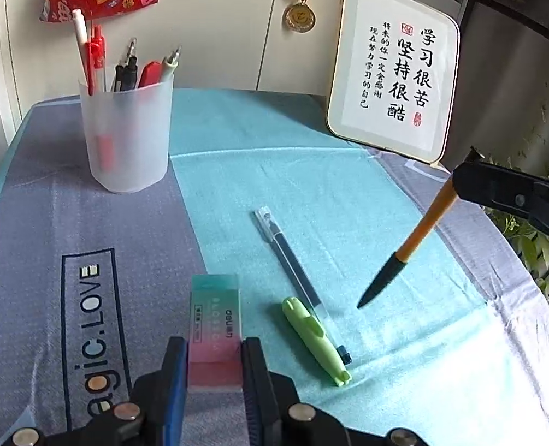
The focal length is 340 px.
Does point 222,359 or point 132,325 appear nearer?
point 222,359

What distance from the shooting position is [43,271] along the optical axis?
0.617 feet

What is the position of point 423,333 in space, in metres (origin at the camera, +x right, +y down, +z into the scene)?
(0.119, 0.081, 0.234)

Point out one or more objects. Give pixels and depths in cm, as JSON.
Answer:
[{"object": "green highlighter", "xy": [313, 339], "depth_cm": 19.6}, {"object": "framed calligraphy panel", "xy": [395, 71], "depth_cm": 41.3}, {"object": "medal", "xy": [299, 14], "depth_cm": 60.2}, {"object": "frosted pen cup", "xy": [130, 134], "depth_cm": 23.3}, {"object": "orange pen", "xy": [408, 249], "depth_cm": 18.2}, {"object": "blue gel pen", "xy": [291, 257], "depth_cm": 25.2}]

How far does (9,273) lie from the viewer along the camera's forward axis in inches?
6.96

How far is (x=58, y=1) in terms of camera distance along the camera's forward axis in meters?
0.363

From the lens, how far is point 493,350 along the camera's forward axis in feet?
0.781

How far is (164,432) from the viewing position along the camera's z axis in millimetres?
63

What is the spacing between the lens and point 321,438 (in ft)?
0.205

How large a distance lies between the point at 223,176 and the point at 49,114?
0.255 metres

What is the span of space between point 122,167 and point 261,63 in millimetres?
529

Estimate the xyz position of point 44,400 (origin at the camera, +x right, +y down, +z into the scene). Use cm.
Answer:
(-12.1, 9.4, 12.9)

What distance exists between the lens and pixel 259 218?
279 mm

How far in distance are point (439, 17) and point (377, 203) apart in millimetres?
332

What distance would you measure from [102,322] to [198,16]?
0.600 metres

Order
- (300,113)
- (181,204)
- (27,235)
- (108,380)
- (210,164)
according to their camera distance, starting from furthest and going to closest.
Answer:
1. (300,113)
2. (210,164)
3. (181,204)
4. (27,235)
5. (108,380)

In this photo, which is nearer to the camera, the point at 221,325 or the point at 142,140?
the point at 221,325

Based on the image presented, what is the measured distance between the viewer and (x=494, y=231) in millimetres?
386
